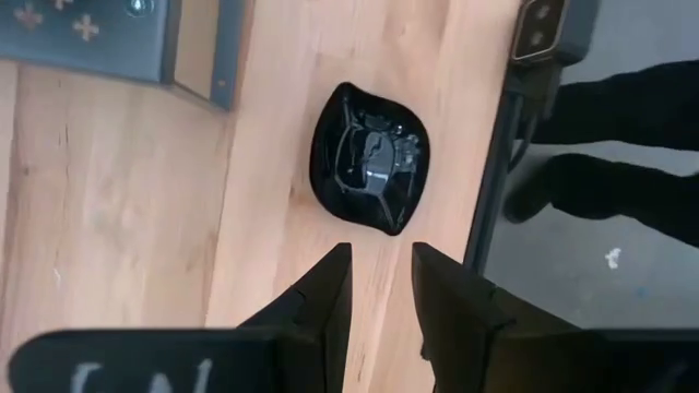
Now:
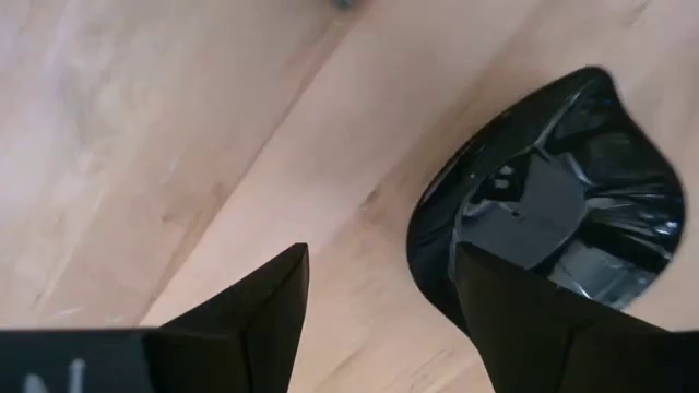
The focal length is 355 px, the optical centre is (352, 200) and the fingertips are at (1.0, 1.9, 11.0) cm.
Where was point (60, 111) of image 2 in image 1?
[101, 240]
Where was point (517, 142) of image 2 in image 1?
[337, 130]
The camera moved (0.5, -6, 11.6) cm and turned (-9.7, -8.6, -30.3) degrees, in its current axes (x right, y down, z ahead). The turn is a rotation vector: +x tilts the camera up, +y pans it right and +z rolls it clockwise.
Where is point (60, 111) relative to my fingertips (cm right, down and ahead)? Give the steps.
In image 1: (101, 240)
Lens distortion: small
With the camera's turn undone = (101, 240) rotated by (9.7, 8.6, 30.3) degrees = (195, 71)
Disparity in x = 195 − 60 = 135 px
Pixels from centre = 195 − 352 = -157 px
Depth = (focal length × move right − pixels from centre × move ahead) ÷ disparity = (355 × 0.5 − (-157) × 11.6) ÷ 135 = (177.5 − (-1821.2)) ÷ 135 = 1998.7 ÷ 135 = 14.8 cm
Right of the camera ≈ -12.3 cm
Down from the camera ≈ -3.8 cm
From the fingertips = (right, down, depth) − fingertips = (-12.3, -3.8, 14.8) − (1.0, 1.9, 11.0) = (-13.3, -5.7, 3.8) cm
Would closing now pinch that exact spot? no
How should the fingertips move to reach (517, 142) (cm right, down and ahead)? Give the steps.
In image 1: (337, 130)
Lens distortion: small
With the camera's turn undone = (337, 130) rotated by (9.7, 8.6, 30.3) degrees = (445, 83)
Disparity in x = 445 − 517 = -72 px
Pixels from centre = 445 − 352 = 93 px
Depth = (focal length × move right − pixels from centre × move ahead) ÷ disparity = (355 × 0.5 − 93 × 11.6) ÷ (-72) = (177.5 − 1078.8) ÷ (-72) = -901.3 ÷ (-72) = 12.5 cm
Right of the camera = (x − centre x) × depth ÷ focal length = (517 − 352) × 12.5 ÷ 355 = 5.8 cm
Down from the camera = (y − centre y) × depth ÷ focal length = (142 − 200) × 12.5 ÷ 355 = -2.0 cm
From the fingertips = (right, down, depth) − fingertips = (5.8, -2.0, 12.5) − (1.0, 1.9, 11.0) = (4.8, -3.9, 1.5) cm
Would closing now pinch that exact spot? no
